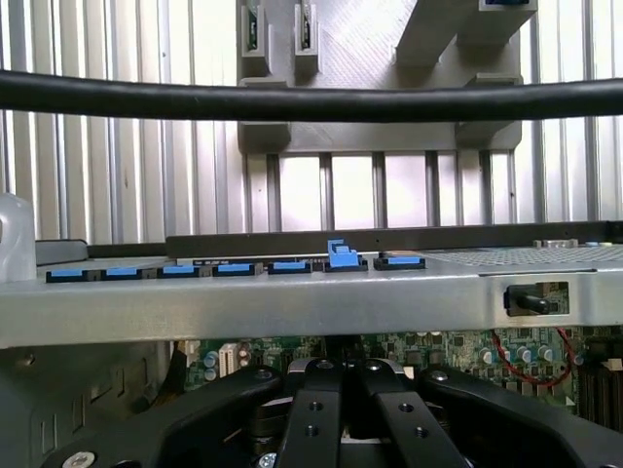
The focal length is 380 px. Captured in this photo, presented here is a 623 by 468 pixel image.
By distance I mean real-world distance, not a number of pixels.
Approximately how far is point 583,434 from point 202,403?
8.4 centimetres

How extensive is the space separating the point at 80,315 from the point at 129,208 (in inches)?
7.50

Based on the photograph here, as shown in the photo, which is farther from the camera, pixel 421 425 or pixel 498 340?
pixel 498 340

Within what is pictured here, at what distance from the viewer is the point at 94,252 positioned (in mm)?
283

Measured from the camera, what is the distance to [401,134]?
28.4 cm

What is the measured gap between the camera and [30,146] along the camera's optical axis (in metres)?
0.288

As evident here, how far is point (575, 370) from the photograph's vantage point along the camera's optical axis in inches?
10.41

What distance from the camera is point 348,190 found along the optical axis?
288 millimetres

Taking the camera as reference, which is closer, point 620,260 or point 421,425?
point 421,425

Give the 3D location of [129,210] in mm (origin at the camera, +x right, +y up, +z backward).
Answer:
(-136, 21, -288)

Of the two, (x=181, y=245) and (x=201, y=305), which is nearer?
(x=201, y=305)

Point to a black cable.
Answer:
(312, 98)

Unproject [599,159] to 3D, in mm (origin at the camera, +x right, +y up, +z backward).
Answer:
(218, 60, -286)

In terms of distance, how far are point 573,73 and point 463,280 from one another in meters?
0.268

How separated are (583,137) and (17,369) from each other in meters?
0.366

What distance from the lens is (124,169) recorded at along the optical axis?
0.947ft

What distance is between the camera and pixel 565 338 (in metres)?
0.262

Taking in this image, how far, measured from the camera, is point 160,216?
0.943ft
